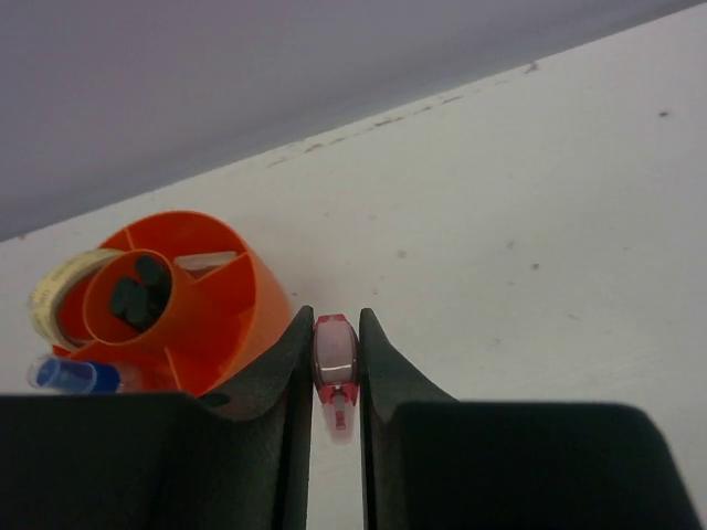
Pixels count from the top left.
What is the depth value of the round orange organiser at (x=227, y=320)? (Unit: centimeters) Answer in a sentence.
Seen from the camera, the round orange organiser at (x=227, y=320) lies at a depth of 31.9 centimetres.
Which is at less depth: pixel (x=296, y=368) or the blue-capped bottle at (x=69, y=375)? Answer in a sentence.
In the comparison between pixel (x=296, y=368) and the blue-capped bottle at (x=69, y=375), the closer to the camera is pixel (x=296, y=368).
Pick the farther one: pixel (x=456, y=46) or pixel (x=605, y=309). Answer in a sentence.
Of pixel (x=456, y=46) and pixel (x=605, y=309), the camera is farther from pixel (x=456, y=46).
